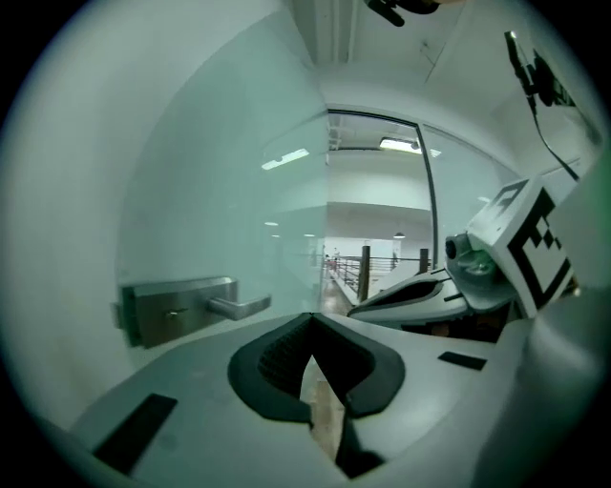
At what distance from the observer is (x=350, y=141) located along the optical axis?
2614 mm

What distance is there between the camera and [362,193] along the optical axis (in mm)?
2862

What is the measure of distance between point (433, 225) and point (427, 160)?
563 millimetres

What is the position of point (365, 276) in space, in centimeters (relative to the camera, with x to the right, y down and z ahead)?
(112.3, 67.4, 271.4)

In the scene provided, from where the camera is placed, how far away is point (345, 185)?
286.9cm

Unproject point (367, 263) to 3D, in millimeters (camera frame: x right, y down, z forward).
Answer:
(1154, 405, 2713)

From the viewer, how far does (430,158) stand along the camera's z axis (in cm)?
90.2

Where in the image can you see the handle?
(243, 308)

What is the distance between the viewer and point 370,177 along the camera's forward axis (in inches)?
111.92

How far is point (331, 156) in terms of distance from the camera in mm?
2873

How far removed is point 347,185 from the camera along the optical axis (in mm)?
2867

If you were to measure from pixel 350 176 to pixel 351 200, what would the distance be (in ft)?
1.76

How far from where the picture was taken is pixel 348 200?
9.416 feet
